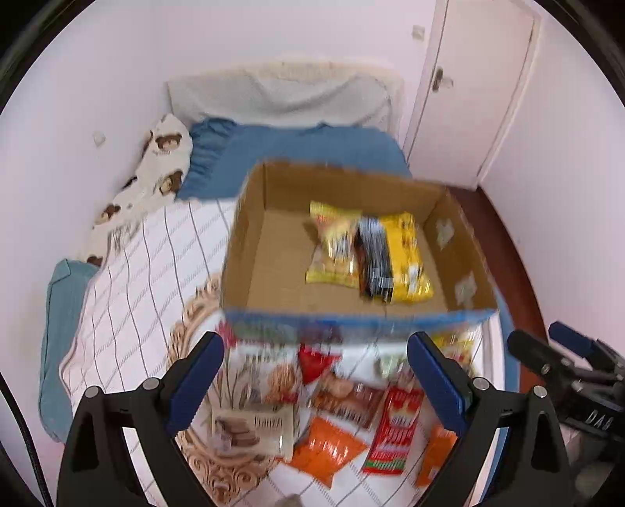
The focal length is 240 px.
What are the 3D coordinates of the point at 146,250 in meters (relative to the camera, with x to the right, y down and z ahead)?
(-0.321, -0.024, 0.367)

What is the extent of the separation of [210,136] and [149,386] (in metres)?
1.51

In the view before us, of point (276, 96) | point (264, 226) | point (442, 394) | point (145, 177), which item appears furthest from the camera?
point (276, 96)

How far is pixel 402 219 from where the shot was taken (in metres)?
0.40

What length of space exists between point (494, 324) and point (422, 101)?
1.86m

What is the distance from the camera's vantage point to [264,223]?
399mm

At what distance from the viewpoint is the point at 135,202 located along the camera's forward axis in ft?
2.74

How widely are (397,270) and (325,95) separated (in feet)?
4.97

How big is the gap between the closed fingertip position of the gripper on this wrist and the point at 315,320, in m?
0.09

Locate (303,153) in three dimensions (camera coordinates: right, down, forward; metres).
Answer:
(-0.070, -0.628, 1.249)

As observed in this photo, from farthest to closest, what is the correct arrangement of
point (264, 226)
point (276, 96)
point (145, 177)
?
1. point (276, 96)
2. point (145, 177)
3. point (264, 226)

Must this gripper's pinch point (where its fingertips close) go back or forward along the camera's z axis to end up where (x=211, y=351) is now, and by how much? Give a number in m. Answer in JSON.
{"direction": "back", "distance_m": 0.037}

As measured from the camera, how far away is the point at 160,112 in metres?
1.01

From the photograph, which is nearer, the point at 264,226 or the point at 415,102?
the point at 264,226

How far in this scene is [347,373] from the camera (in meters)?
0.29

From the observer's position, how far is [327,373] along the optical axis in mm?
291

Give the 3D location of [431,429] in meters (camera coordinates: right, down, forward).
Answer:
(0.152, 0.218, 0.229)

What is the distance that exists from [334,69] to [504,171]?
69.24 inches

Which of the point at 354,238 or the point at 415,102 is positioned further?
the point at 415,102

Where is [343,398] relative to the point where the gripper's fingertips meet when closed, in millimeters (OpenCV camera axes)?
(36, 141, 142)

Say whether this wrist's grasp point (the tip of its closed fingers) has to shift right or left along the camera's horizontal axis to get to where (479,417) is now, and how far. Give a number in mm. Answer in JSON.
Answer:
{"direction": "right", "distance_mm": 50}

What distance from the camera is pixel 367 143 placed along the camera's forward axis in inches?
55.55

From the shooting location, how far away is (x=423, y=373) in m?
0.09

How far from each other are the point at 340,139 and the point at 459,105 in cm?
116.1

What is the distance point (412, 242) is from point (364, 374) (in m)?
0.22

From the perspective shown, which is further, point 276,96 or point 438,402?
point 276,96

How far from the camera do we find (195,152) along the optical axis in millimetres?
1106
